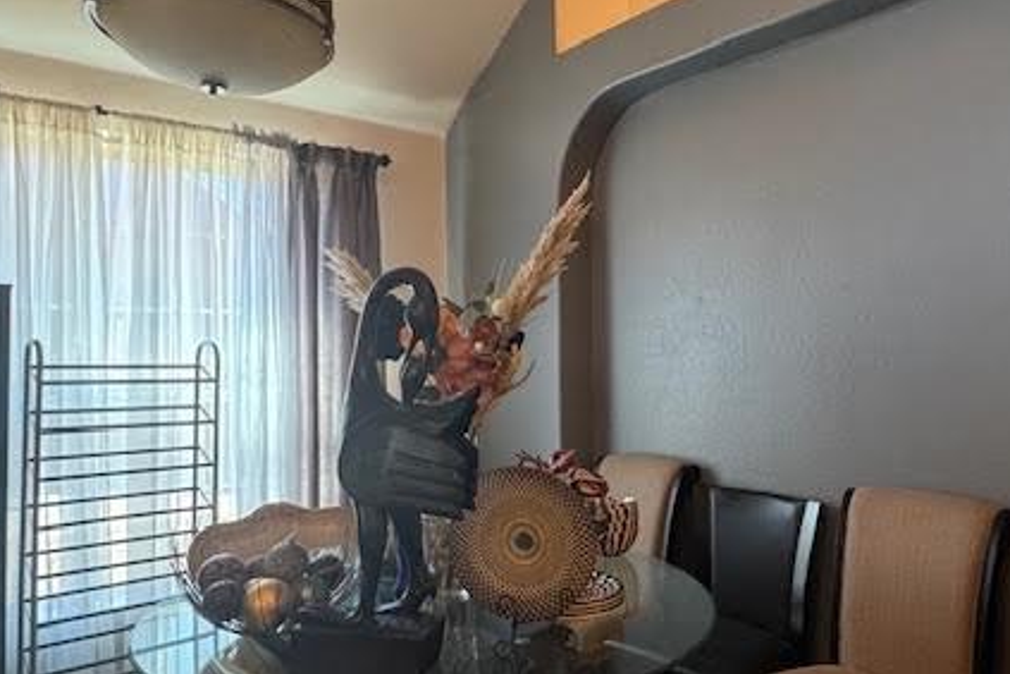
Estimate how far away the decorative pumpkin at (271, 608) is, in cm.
150.1
